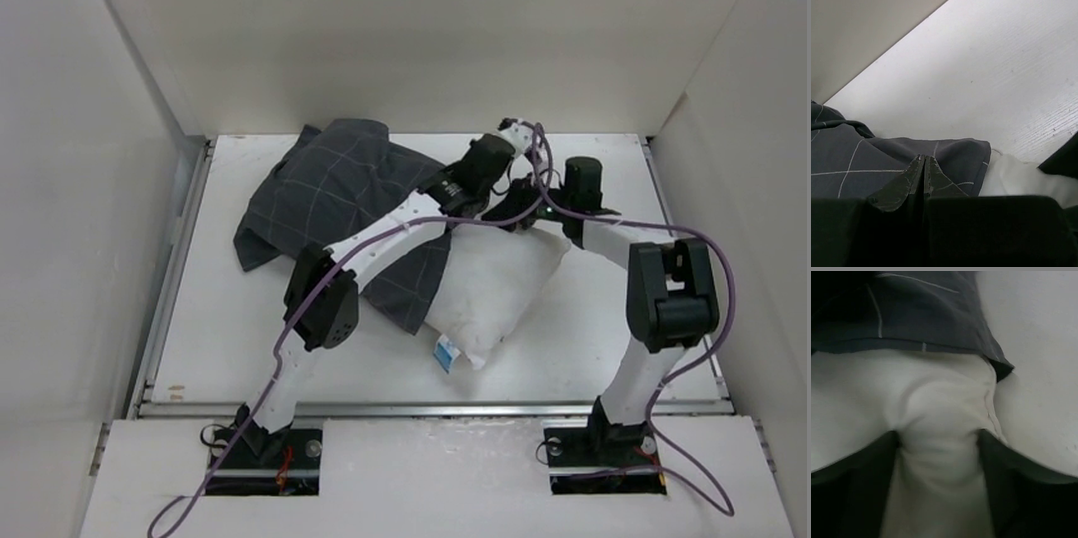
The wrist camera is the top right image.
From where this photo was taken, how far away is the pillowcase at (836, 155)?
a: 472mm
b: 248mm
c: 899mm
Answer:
b
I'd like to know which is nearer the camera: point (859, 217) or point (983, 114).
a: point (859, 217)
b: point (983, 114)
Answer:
a
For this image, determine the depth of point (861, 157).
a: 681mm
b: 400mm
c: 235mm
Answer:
c
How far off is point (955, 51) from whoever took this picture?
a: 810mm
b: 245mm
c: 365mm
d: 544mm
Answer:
c
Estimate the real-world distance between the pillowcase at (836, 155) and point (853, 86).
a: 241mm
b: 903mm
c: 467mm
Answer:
a
